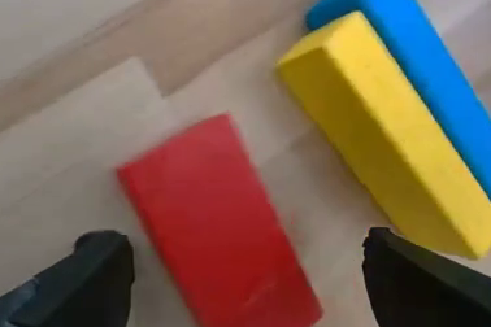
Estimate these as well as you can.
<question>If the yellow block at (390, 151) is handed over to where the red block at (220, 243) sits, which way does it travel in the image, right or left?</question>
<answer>left</answer>
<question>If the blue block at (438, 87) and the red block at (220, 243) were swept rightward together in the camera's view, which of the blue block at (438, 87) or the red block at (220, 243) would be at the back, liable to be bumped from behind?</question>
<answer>the red block</answer>
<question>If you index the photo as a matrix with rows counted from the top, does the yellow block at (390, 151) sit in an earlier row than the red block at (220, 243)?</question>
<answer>yes</answer>
